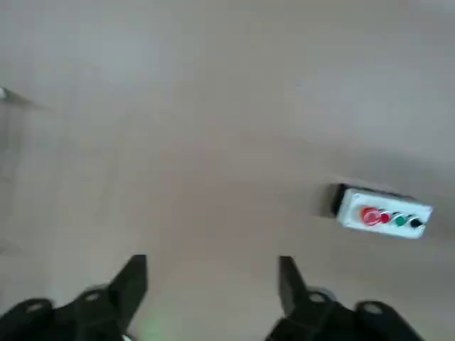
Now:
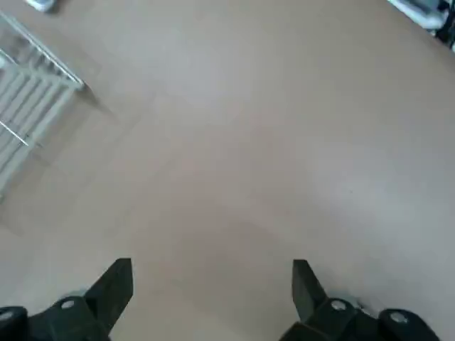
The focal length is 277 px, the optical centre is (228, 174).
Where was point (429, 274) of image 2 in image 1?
[393, 136]
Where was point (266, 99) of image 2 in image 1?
[177, 23]
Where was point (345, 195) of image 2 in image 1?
[290, 91]
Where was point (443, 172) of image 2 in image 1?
[373, 31]
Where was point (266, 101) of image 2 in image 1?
[177, 26]
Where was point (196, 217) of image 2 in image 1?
[160, 167]
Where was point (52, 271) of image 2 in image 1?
[54, 267]
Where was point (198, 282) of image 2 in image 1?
[188, 225]
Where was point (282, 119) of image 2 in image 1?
[200, 38]
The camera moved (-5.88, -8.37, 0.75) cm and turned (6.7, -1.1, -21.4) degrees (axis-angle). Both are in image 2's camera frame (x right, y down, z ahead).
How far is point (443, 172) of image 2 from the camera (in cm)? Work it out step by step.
Match in image 1: (373, 31)
Lens distortion: small
Without the rotation = (373, 31) rotated by (-6.7, 1.1, 21.4) degrees = (409, 128)
Shift in y = 128 - 172 = -44 px
Pixels from centre = 128 - 174 = -46 px
Depth = (focal length * move down - pixels from centre * move ahead) / shift = (277 * (-8.37) - (-46) * 0.75) / (-44) = (-2318.49 - (-34.5)) / (-44) = -2283.99 / (-44) = 51.9 cm
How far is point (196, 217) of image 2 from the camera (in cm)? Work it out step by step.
Match in image 1: (160, 167)
Lens distortion: small
Without the rotation = (160, 167) rotated by (-6.7, 1.1, 21.4) degrees = (167, 175)
Shift in y = 175 - 217 = -42 px
Pixels from centre = 175 - 174 = 1 px
Depth = (focal length * move down - pixels from centre * move ahead) / shift = (277 * (-8.37) - 1 * 0.75) / (-42) = (-2318.49 - 0.75) / (-42) = -2319.24 / (-42) = 55.2 cm
